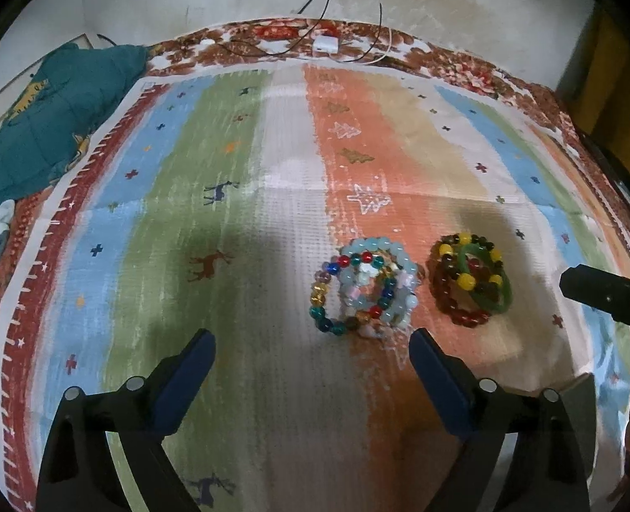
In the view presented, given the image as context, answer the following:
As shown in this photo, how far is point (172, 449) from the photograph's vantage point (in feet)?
0.357

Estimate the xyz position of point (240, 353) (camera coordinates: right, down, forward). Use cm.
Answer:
(-4.9, 6.3, 15.5)

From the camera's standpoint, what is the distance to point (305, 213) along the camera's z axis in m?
0.224

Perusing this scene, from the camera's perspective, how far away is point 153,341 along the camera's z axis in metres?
0.151

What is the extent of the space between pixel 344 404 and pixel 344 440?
2.5 centimetres

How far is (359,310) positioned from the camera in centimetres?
17.7

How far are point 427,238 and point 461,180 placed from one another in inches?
5.00

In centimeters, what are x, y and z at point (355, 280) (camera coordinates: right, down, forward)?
(3.0, 1.8, 19.2)

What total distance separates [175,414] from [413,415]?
0.146 meters

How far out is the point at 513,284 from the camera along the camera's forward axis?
0.203 meters

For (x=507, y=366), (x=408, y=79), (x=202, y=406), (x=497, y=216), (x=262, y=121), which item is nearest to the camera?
(x=202, y=406)

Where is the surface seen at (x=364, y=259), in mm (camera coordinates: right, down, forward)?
(38, 2, 196)

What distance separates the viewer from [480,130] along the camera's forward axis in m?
0.382

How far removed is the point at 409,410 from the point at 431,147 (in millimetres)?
325

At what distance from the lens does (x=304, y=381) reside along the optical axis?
0.486ft

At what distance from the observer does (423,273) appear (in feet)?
0.662

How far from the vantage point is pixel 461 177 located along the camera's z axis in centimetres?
28.2

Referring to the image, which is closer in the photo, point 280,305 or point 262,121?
point 280,305

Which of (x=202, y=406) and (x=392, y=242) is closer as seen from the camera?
(x=202, y=406)

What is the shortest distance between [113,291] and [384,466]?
245 mm

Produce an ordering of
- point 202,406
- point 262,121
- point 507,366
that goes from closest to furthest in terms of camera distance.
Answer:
point 202,406, point 507,366, point 262,121

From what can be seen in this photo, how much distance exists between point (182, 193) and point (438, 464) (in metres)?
0.321

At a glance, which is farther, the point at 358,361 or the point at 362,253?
the point at 362,253
